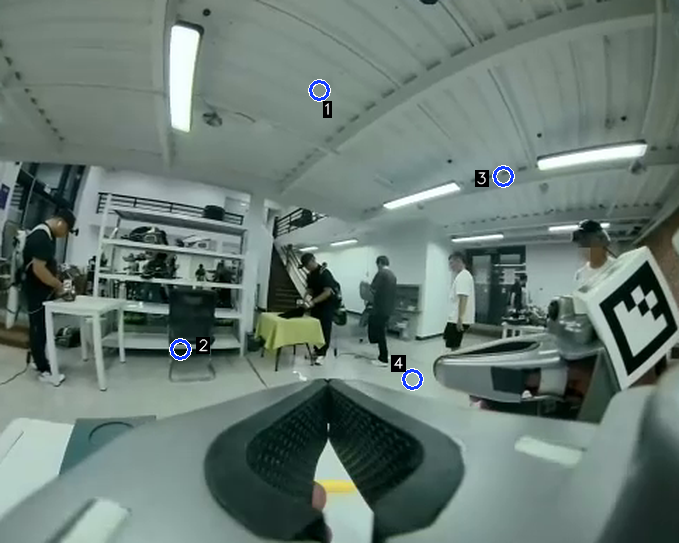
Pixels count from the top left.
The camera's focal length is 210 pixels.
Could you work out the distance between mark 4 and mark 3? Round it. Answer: About 3.2m.
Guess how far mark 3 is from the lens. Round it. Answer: About 2.6m.
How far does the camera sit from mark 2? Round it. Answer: About 2.5m.
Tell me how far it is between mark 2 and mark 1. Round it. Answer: About 3.6m.
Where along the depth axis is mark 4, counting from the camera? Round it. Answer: About 2.6m.
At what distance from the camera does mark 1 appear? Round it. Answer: About 1.7m.
